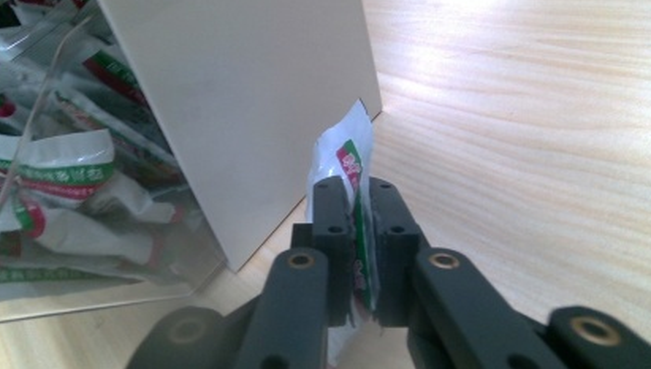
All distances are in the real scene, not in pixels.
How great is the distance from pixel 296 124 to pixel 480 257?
0.099 m

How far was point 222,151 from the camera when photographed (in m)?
0.135

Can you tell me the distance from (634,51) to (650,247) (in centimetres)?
11.8

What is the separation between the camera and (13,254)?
0.108 metres

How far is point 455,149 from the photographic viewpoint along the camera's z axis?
0.181 m

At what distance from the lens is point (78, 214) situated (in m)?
0.118

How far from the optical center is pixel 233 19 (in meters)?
0.116

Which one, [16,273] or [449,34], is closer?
[16,273]

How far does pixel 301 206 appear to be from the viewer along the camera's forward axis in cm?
18.6

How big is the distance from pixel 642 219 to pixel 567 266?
36 mm

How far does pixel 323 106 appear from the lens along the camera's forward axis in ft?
0.553

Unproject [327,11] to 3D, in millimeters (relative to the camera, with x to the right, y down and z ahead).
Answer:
(1, -73, 146)

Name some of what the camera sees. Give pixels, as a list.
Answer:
- sachet [350,165]

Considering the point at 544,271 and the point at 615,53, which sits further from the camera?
the point at 615,53

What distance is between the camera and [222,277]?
174 mm

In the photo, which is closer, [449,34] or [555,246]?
[555,246]

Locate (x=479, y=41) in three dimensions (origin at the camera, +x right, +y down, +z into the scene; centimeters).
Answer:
(10.0, -9.3, 22.4)

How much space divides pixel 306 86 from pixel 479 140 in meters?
0.095
